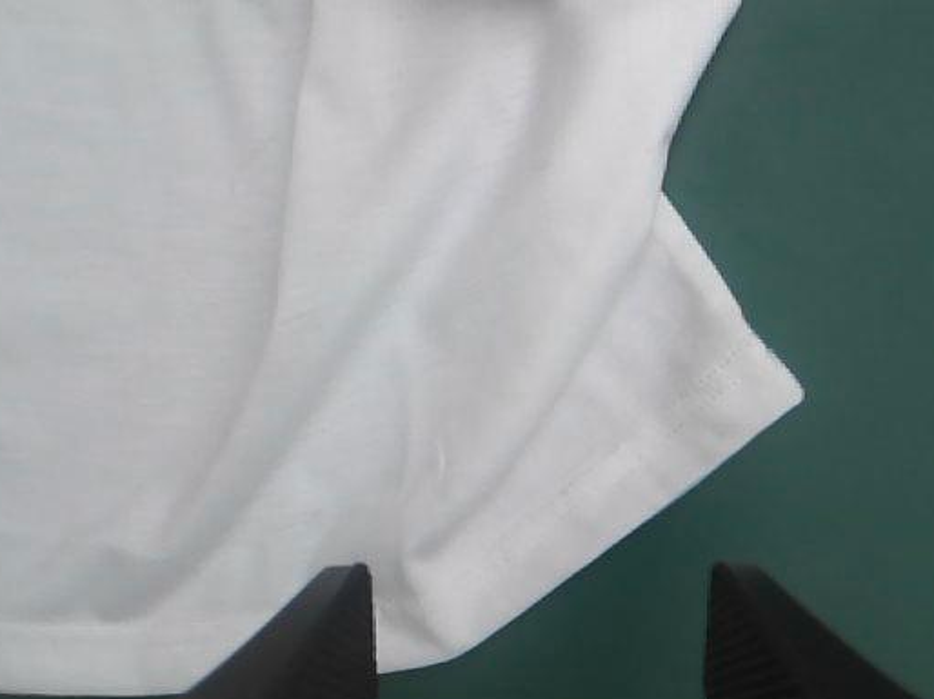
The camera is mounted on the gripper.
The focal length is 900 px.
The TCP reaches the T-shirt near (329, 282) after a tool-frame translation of 2.2 inches to the left, 0.5 inches up and 5.8 inches forward.
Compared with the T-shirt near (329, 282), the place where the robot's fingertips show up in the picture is lower.
